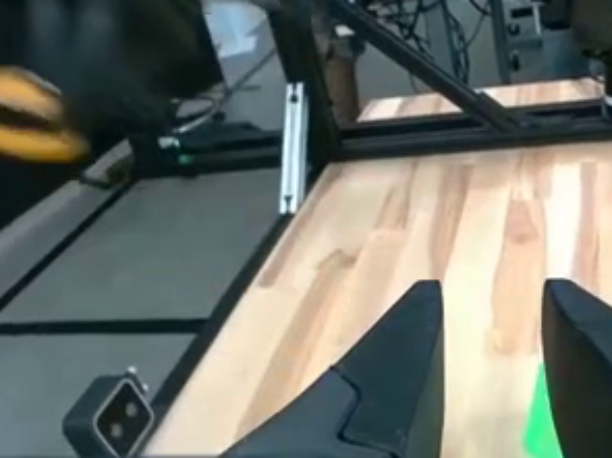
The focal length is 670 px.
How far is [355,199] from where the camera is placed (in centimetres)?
73.9

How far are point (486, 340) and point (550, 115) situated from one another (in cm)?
36.1

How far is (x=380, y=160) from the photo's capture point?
0.802m

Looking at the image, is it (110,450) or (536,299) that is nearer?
(110,450)

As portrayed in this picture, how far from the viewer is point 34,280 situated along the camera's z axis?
2709 millimetres

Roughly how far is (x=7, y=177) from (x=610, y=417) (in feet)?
10.669

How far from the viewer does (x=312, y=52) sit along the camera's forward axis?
760 mm

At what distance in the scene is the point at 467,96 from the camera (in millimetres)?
730

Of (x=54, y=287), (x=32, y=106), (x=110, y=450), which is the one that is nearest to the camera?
(x=32, y=106)

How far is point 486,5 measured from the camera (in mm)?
2082

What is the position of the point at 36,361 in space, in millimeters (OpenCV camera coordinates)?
(-786, 395, 2232)

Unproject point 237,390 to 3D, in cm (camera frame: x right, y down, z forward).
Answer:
(-4.8, 12.2, 53.5)

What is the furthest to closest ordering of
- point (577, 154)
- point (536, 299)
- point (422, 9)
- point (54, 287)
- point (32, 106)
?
point (54, 287) > point (422, 9) > point (577, 154) > point (536, 299) > point (32, 106)

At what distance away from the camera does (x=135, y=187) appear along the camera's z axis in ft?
10.571

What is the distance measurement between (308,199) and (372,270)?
0.180 m

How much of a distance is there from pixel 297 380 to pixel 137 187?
2.803 meters

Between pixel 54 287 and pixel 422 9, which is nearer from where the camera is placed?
pixel 422 9

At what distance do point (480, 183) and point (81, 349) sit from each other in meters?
1.783

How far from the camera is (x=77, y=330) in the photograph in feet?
7.602

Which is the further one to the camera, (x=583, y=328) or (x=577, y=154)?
(x=577, y=154)

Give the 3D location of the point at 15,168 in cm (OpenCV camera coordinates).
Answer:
(-119.3, -25.9, 311.8)

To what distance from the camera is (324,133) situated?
0.814 m
